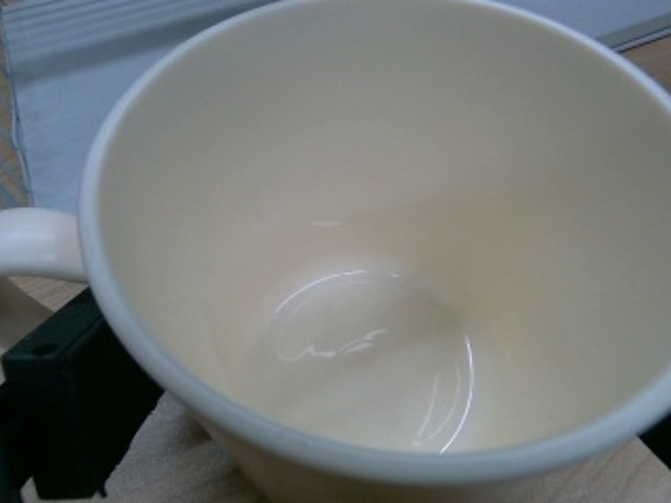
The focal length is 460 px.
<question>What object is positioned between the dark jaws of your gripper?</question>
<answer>A cream-coloured mug.</answer>
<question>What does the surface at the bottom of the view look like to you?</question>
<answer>It is light brown with a wood-grain look.</answer>
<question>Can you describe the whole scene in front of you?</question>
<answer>I am looking down into a cream mug that fills most of the view, with its handle on the left and shiny reflections on its inside bottom. Dark gripper parts show at the lower left and lower right edges. The mug is above a light wood-like surface, with something flat and greyish-blue behind it.</answer>
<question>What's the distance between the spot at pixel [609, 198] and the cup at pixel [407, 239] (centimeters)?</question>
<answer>roughly 5.7 centimetres</answer>
